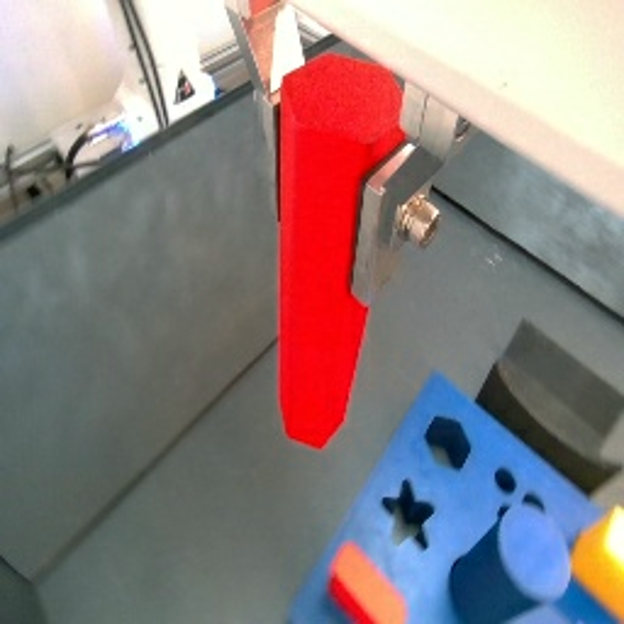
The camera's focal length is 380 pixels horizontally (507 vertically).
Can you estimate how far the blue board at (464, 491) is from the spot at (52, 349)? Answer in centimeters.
Approximately 39.2 cm.

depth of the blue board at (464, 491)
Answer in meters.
It's roughly 0.341 m from the lens.

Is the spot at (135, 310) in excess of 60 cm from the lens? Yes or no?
No.

